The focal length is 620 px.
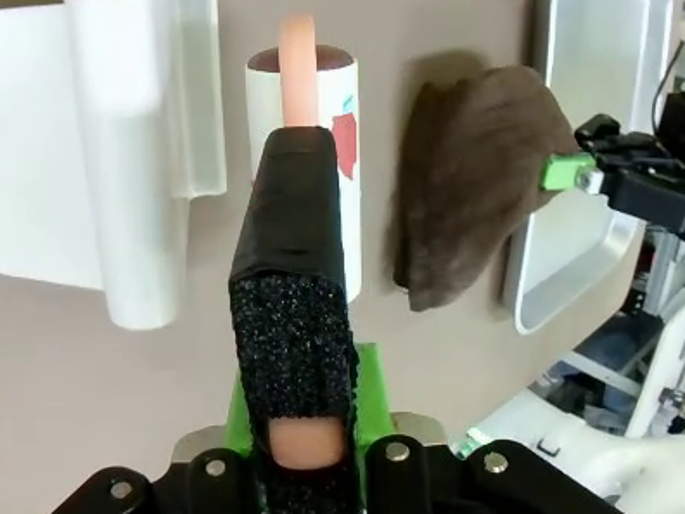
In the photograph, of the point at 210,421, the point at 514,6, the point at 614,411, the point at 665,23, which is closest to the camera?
the point at 210,421

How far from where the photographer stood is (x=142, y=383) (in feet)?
1.07

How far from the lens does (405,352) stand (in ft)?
1.65

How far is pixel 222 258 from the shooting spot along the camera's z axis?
0.33 meters

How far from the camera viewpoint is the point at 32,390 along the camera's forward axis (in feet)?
0.91

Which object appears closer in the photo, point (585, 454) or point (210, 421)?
point (210, 421)

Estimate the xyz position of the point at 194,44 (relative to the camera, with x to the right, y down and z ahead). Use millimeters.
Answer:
(-68, -99, 272)

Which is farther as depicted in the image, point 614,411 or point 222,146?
point 614,411

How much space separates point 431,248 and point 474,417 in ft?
1.05

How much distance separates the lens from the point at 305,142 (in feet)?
0.53

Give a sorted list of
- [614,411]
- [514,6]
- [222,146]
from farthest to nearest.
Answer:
[614,411], [514,6], [222,146]

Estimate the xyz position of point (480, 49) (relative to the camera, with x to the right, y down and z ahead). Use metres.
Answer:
(0.101, -0.149, 0.428)

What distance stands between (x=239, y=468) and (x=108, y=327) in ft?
0.71

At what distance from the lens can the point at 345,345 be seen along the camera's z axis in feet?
0.35

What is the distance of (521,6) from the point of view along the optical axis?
0.45m

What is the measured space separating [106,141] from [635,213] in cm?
33.0

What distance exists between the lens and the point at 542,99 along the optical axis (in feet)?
1.23

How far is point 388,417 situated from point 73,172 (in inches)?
5.31

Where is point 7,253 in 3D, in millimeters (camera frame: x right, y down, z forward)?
(-128, 0, 216)

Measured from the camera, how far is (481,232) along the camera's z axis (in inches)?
16.14

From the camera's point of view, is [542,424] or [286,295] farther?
[542,424]

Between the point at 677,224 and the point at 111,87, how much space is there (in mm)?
353
